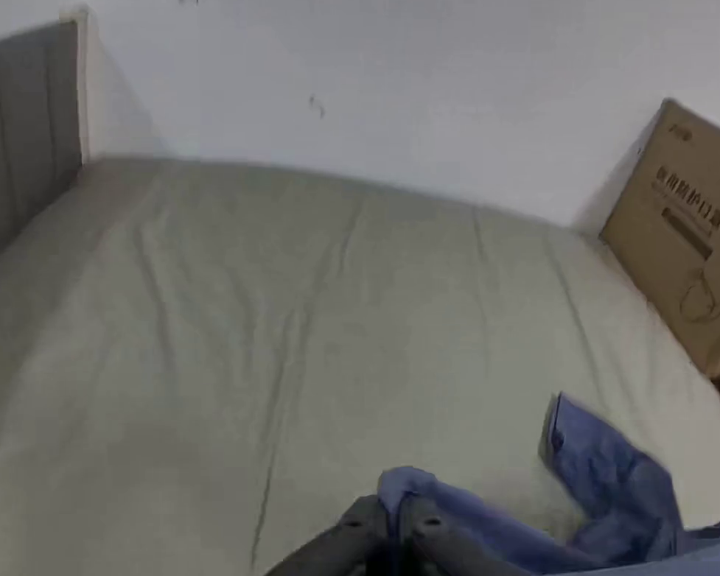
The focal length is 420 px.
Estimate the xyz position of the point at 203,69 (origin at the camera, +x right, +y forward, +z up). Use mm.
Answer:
(-369, 867, 516)

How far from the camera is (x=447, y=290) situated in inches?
29.31

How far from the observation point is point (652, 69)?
863 mm

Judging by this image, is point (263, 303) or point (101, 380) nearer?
point (101, 380)

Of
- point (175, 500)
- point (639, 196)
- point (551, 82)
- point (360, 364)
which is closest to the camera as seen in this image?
point (175, 500)

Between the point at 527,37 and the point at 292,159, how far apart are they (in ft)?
2.129

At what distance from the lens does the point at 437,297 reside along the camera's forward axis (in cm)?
72.0

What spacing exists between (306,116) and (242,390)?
717mm

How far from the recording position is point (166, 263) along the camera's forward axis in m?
0.647

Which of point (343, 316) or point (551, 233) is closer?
point (343, 316)

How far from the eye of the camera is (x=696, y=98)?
895 mm

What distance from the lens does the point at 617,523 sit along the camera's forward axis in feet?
1.305

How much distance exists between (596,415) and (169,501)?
60.5 cm

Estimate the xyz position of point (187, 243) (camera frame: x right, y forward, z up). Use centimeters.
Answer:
(-30.2, 69.8, 8.2)

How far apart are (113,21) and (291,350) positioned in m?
0.894

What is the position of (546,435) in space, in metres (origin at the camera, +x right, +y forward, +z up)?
(0.260, 0.521, -0.204)

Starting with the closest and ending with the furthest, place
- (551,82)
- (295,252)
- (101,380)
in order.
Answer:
(101,380)
(295,252)
(551,82)

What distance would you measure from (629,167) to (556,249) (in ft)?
1.315

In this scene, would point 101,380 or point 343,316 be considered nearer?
point 101,380

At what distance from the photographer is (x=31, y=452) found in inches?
13.80

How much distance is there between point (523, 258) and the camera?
3.016 ft

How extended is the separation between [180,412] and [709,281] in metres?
1.089

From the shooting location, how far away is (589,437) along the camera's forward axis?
51.1 cm
